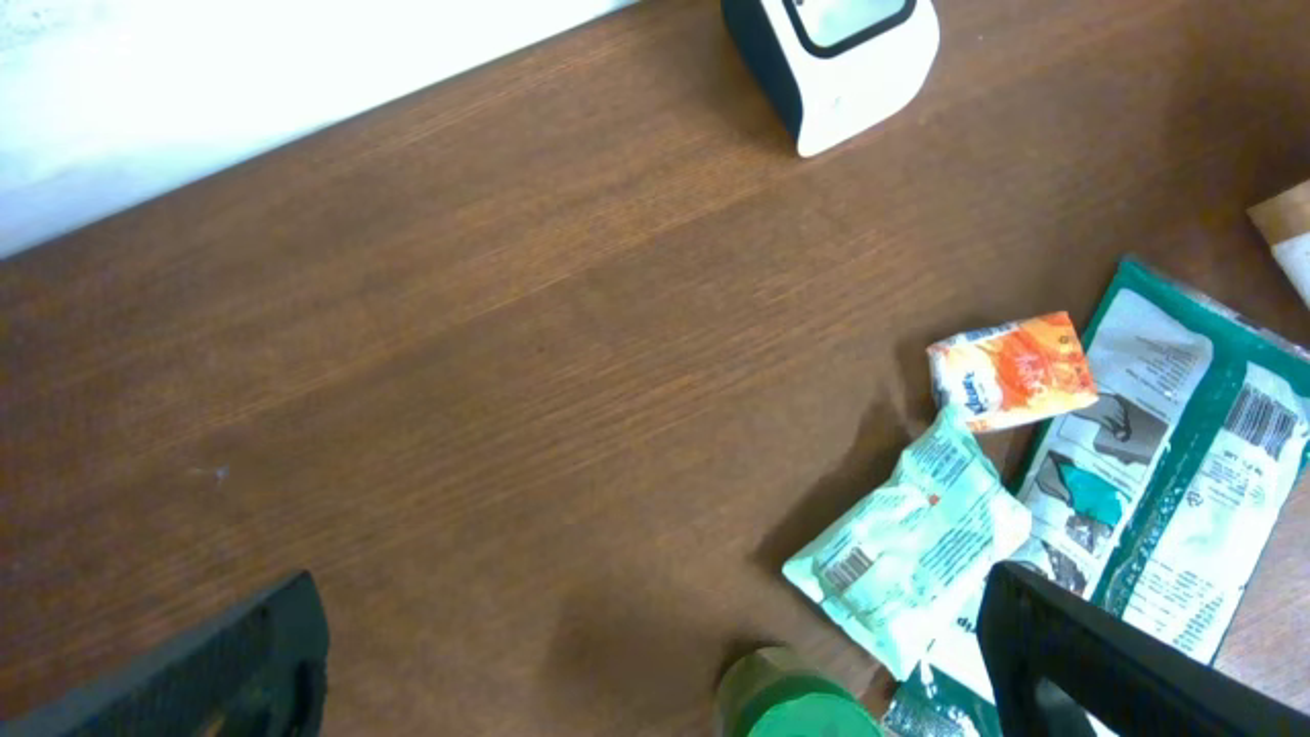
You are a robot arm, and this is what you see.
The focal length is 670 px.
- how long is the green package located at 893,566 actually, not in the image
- 11.3 cm
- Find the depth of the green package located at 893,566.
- 34.0 cm
